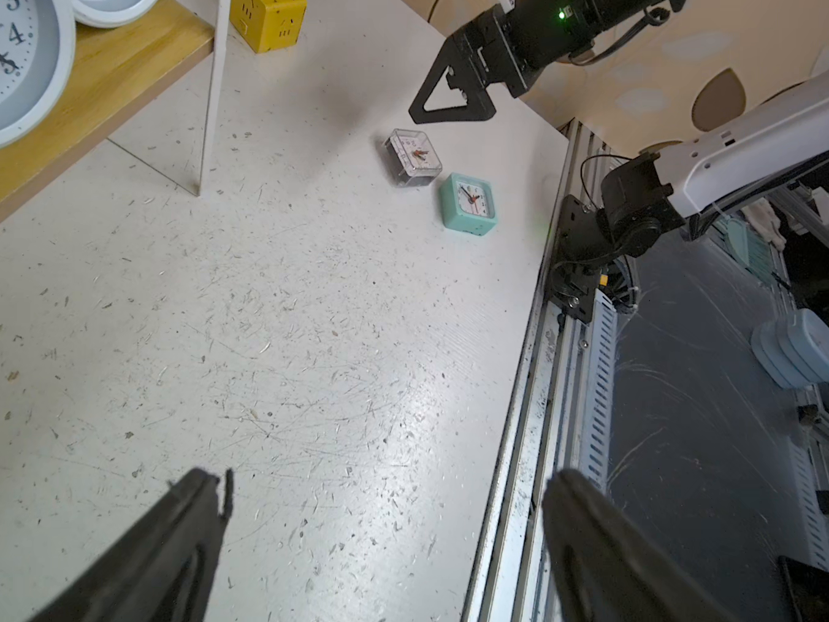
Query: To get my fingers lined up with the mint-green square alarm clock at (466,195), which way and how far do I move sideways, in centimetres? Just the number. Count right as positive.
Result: 9.9
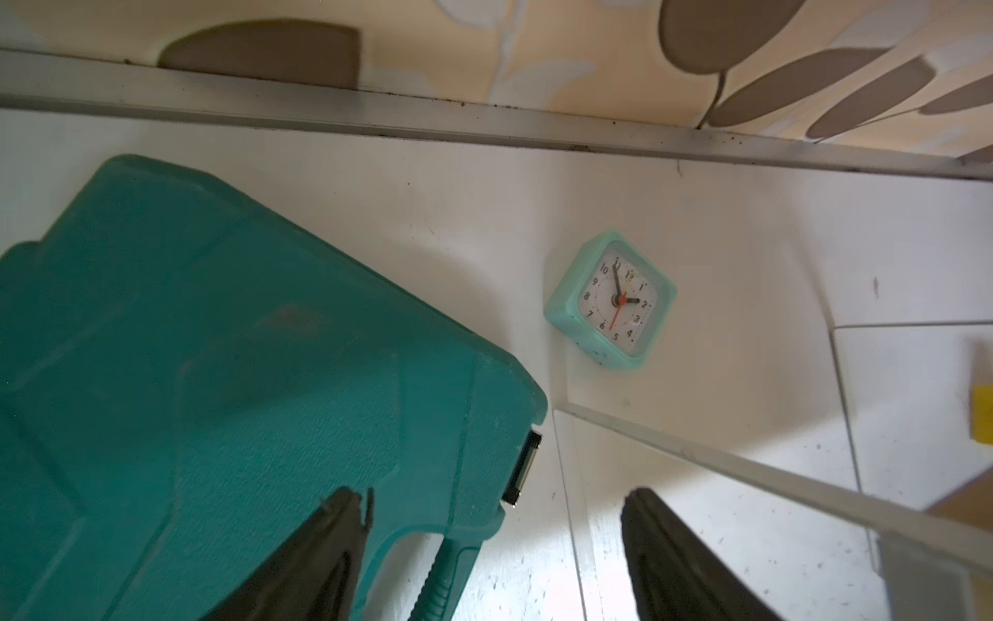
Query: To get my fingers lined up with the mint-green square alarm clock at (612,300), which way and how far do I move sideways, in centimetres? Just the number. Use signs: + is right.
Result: 7.0
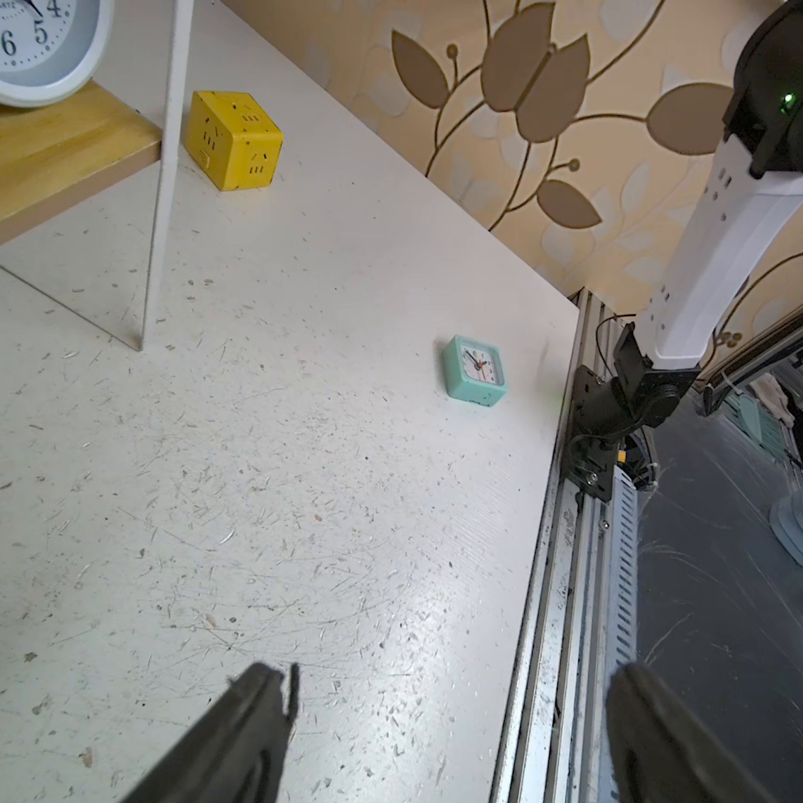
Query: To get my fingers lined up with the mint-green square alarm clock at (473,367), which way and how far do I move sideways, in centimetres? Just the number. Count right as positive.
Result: 2.5
